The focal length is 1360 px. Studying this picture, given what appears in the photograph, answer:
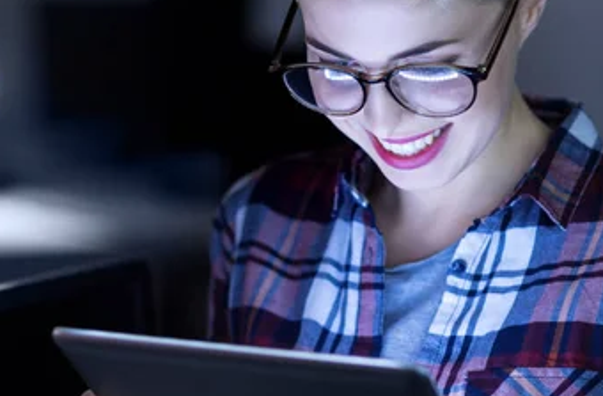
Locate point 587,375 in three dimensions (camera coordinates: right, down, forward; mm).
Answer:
(271, 168, 1291)

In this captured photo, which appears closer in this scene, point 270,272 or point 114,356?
point 114,356

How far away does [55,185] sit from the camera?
269 centimetres

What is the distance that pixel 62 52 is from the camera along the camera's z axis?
8.76ft

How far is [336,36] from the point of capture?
49.3 inches

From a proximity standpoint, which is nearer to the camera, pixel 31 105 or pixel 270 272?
pixel 270 272

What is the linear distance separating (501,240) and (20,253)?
1.39 m

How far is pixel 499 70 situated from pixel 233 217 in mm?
425

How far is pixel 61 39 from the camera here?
2.67 m

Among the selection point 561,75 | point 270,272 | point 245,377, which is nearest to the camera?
point 245,377

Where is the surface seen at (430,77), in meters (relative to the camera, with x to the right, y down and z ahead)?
(0.12, -0.11, 1.24)

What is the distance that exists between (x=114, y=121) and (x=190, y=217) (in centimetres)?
26

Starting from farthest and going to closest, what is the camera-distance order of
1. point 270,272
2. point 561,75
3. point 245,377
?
point 561,75 > point 270,272 > point 245,377

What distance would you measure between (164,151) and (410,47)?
136 centimetres

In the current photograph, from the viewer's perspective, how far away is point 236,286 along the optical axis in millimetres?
1526

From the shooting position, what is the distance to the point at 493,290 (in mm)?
1348

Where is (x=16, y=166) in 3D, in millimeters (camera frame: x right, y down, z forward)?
(-571, -64, 2710)

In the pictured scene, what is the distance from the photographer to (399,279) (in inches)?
56.0

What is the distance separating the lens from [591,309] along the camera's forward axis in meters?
1.31

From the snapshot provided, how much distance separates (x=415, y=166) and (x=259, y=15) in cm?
117

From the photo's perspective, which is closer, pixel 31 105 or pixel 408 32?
pixel 408 32

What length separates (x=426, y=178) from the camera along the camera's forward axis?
131 centimetres

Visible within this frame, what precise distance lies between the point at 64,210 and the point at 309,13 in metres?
1.47
